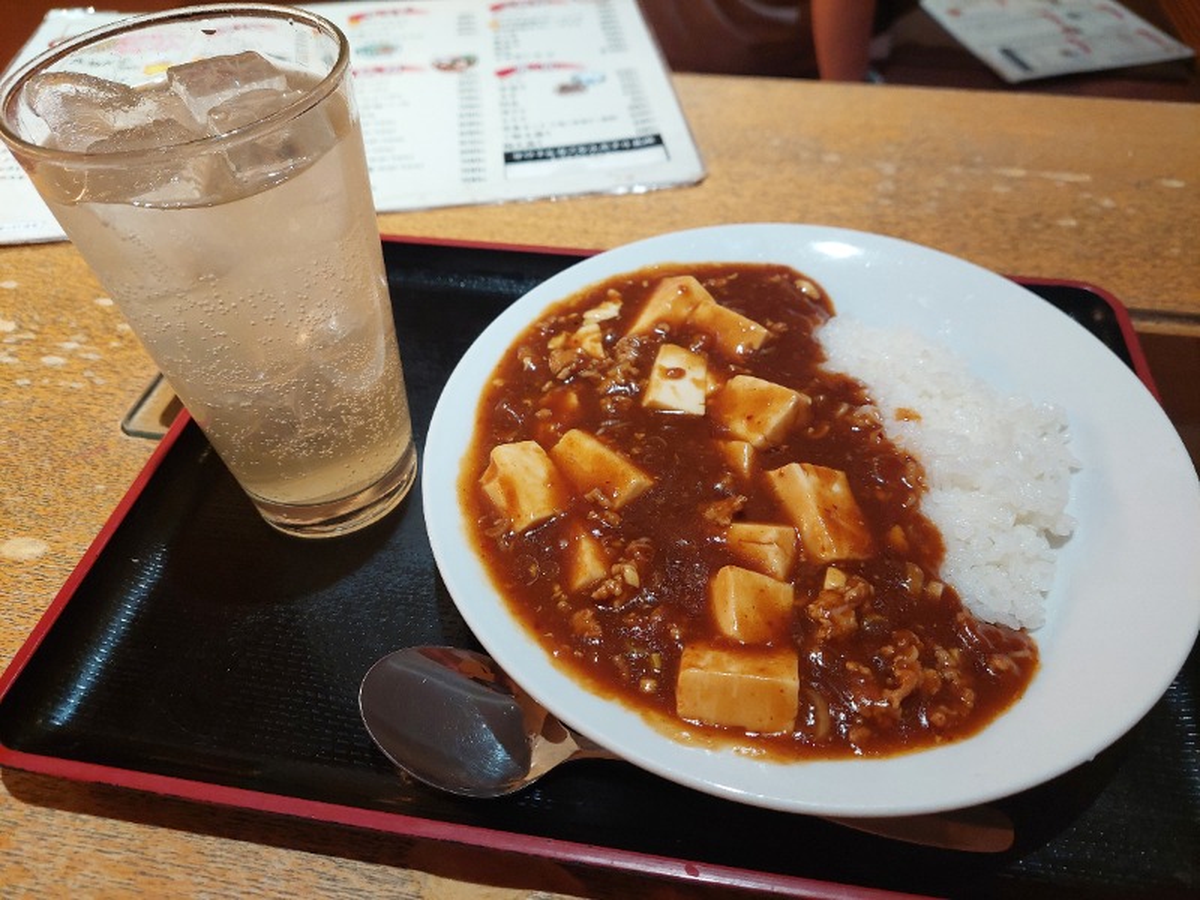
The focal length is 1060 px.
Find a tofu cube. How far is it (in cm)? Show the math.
Pixel: (738, 687)
Opposite edges: (677, 681), (798, 693)
Span in pixels = √((798 − 677)² + (693 − 681)²) = 122 px
True span ≈ 3.0 cm
Depth = focal length × true span ÷ span in pixels = 1060 × 3.0 ÷ 122 = 26.1 cm
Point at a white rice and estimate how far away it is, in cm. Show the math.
Pixel: (971, 467)
Opposite edges: (842, 317), (1043, 620)
Span in pixels = √((1043 − 842)² + (620 − 317)²) = 364 px
True span ≈ 11.2 cm
Depth = focal length × true span ÷ span in pixels = 1060 × 11.2 ÷ 364 = 32.6 cm
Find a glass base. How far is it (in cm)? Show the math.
Pixel: (344, 507)
Opposite edges: (275, 528), (416, 479)
Span in pixels = √((416 − 275)² + (528 − 479)²) = 149 px
True span ≈ 4.8 cm
Depth = focal length × true span ÷ span in pixels = 1060 × 4.8 ÷ 149 = 34.1 cm
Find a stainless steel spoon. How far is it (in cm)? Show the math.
Pixel: (530, 741)
Opposite edges: (359, 696), (1011, 845)
Span in pixels = √((1011 − 359)² + (845 − 696)²) = 669 px
True span ≈ 17.6 cm
Depth = focal length × true span ÷ span in pixels = 1060 × 17.6 ÷ 669 = 27.9 cm
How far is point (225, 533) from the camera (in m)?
0.340
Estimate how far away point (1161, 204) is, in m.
0.470
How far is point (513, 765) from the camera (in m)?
0.271
